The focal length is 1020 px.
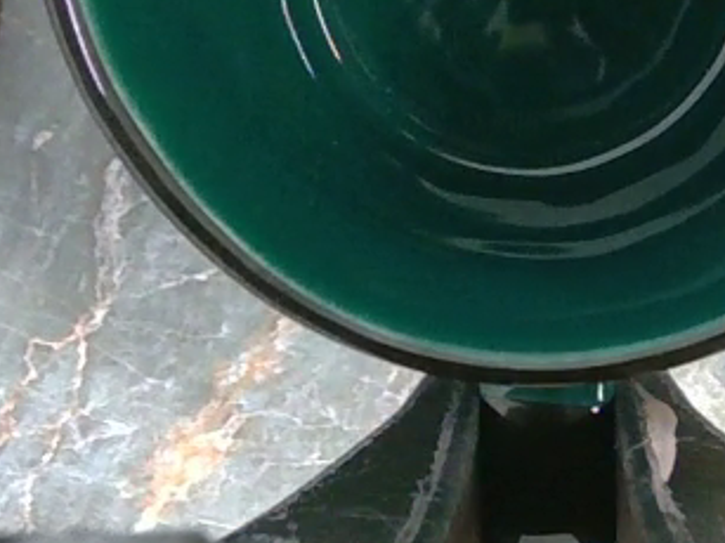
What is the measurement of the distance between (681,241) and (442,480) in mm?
44

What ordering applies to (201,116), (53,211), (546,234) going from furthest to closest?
1. (53,211)
2. (546,234)
3. (201,116)

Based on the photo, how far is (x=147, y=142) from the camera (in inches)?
3.97

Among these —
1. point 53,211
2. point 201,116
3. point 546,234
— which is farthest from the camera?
point 53,211

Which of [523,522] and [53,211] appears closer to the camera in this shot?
[523,522]

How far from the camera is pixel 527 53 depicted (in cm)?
15.0

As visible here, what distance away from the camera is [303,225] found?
114 millimetres

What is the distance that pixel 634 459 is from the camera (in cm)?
9.5

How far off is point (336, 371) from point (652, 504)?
125mm

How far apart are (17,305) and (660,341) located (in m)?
0.145

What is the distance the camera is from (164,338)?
0.684ft

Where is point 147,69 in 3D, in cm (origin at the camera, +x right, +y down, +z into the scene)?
(-2.1, -2.0, 10.6)

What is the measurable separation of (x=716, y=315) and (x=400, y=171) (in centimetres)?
5.6

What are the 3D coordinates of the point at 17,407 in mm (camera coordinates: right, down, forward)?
(-65, 26, 216)

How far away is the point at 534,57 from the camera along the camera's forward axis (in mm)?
150

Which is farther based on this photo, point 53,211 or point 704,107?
point 53,211

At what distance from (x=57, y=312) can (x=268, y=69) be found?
9.6 centimetres

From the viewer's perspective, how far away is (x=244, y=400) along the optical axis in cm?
21.0

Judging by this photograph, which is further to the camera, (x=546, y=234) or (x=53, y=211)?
(x=53, y=211)

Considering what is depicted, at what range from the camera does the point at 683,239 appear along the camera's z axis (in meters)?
0.116

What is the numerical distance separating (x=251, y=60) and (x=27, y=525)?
0.134 meters

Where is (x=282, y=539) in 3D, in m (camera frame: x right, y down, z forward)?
(-0.006, 0.020, 0.082)

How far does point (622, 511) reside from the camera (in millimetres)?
106
